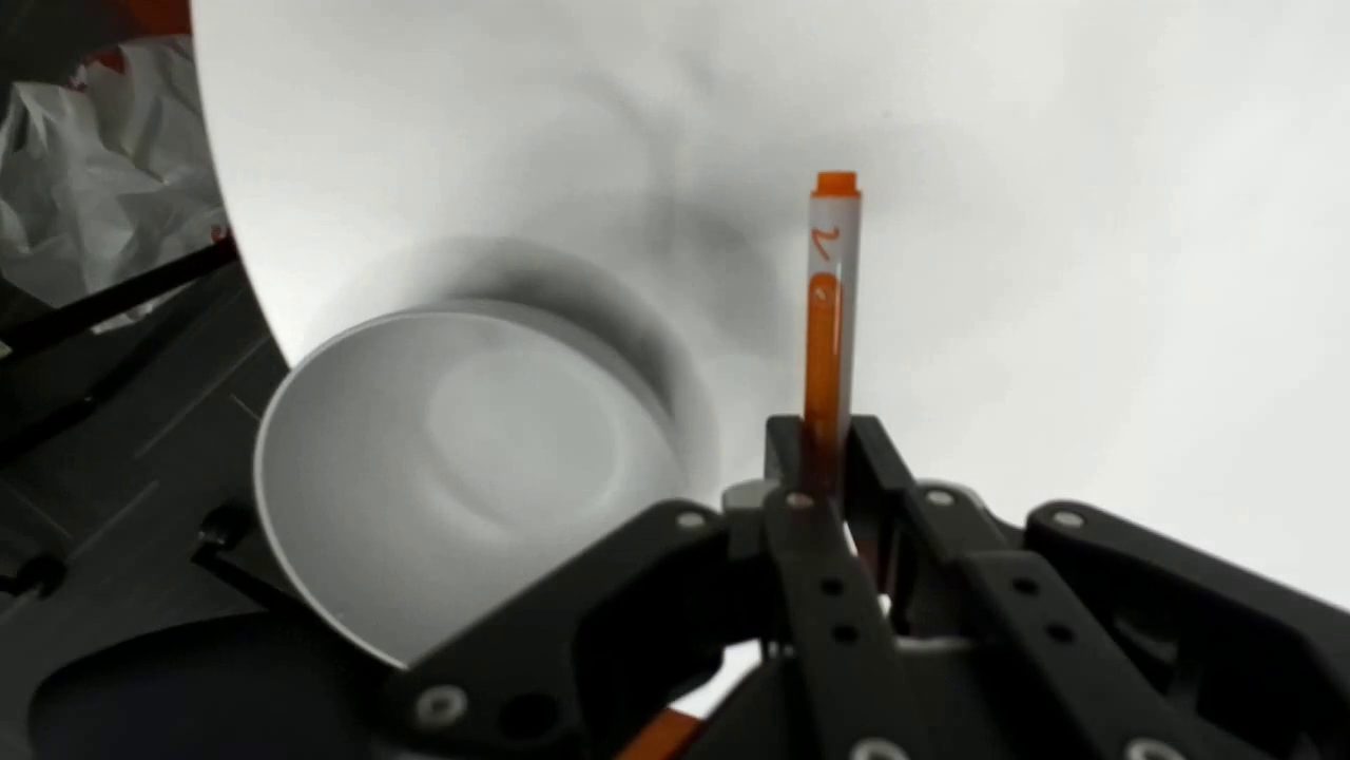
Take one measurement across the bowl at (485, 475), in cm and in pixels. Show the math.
Physical size ≈ 15.9 cm
Opposite edges: (278, 561), (612, 350)
Size in the image = √((612 - 278)² + (561 - 350)²) = 395 px
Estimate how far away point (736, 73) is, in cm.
28.4
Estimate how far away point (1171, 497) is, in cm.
33.9
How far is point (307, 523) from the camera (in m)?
0.31
